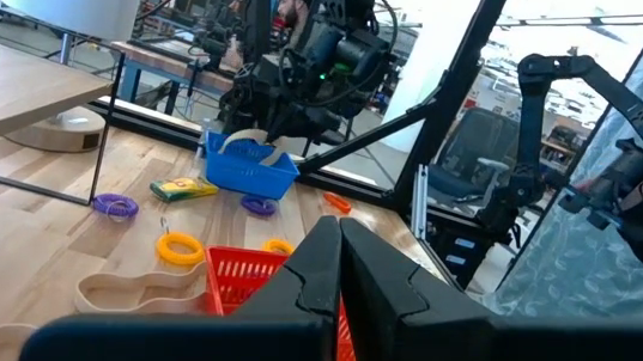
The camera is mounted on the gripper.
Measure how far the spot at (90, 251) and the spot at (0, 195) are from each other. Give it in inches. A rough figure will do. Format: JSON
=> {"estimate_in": 5}
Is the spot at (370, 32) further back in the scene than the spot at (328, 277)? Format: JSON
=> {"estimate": true}
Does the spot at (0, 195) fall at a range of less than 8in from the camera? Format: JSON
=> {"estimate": false}
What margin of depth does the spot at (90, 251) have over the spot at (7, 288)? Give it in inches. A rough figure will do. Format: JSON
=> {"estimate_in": 3}
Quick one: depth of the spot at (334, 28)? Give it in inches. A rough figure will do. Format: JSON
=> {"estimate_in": 22}
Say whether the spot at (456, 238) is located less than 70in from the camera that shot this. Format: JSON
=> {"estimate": true}
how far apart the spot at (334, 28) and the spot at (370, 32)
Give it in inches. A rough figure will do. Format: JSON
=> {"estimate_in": 2}
